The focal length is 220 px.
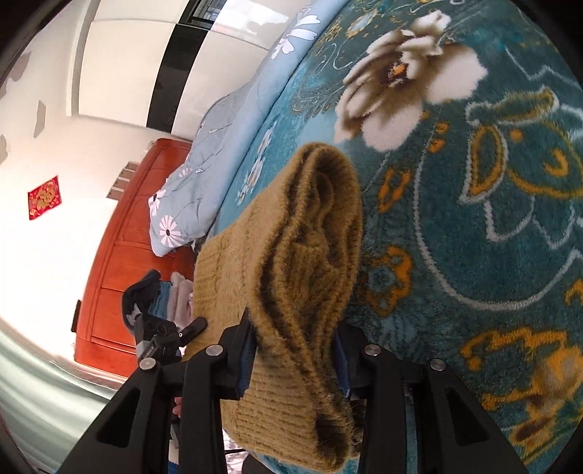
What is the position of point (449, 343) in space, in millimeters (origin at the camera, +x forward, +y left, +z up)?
(66, -62, -37)

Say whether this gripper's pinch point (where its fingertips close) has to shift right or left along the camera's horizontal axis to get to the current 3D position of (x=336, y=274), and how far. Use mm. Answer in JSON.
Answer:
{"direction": "right", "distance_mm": 20}

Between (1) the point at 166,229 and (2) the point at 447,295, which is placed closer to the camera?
(2) the point at 447,295

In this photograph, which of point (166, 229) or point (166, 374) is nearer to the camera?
point (166, 374)

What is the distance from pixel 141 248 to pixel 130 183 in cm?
58.8

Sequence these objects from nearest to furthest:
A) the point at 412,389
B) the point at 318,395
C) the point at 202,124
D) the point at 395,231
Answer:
the point at 412,389 → the point at 318,395 → the point at 395,231 → the point at 202,124

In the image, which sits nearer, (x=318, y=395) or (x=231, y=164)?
(x=318, y=395)

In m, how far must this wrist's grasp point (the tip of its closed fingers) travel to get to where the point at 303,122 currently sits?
0.252

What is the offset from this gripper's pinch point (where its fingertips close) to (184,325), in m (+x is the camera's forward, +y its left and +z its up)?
(0.418, 0.296, -0.170)

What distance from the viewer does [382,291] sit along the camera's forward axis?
0.105m

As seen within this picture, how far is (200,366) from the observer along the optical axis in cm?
6.5

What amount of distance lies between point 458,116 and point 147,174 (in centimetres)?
172.8

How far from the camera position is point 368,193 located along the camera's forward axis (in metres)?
0.129

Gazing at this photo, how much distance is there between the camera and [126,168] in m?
1.374

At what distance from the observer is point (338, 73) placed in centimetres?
20.9

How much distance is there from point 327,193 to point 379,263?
0.149ft

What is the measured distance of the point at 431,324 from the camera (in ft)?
0.250

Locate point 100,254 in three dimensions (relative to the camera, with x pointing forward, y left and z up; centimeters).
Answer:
(92.9, 107.9, -2.4)

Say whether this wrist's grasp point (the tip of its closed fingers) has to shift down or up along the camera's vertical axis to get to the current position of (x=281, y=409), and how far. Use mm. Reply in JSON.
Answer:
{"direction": "down", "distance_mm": 40}

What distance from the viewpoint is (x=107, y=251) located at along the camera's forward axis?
0.954m

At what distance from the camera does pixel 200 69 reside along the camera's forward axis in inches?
49.53

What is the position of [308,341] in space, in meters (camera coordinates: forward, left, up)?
(0.090, -0.007, -0.039)

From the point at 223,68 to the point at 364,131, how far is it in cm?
187.8

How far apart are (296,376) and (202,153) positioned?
119.8 cm

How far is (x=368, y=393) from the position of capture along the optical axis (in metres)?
0.061

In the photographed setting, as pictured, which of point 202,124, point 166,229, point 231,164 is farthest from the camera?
point 202,124

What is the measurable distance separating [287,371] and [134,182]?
5.504 ft
